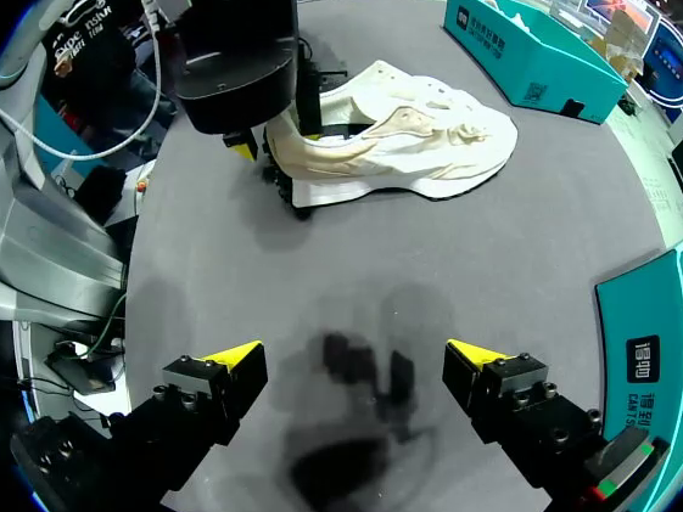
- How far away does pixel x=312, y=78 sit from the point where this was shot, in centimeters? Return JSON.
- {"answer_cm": 16.5}
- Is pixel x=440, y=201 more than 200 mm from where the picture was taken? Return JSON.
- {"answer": true}
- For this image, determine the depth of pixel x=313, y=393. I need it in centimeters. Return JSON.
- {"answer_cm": 21.7}
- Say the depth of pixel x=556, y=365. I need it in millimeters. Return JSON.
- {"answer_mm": 191}
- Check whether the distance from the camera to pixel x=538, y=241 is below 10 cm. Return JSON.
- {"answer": false}
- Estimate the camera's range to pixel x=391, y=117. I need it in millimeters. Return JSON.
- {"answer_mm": 191}
